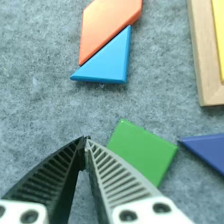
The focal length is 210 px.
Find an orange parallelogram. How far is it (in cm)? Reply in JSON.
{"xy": [108, 25], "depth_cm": 12.6}
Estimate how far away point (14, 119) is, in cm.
14.3
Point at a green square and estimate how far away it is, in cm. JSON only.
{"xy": [142, 151], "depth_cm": 11.9}
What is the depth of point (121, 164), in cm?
10.0
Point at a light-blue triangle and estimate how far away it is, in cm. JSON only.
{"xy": [108, 63], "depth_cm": 12.5}
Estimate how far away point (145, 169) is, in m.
0.118
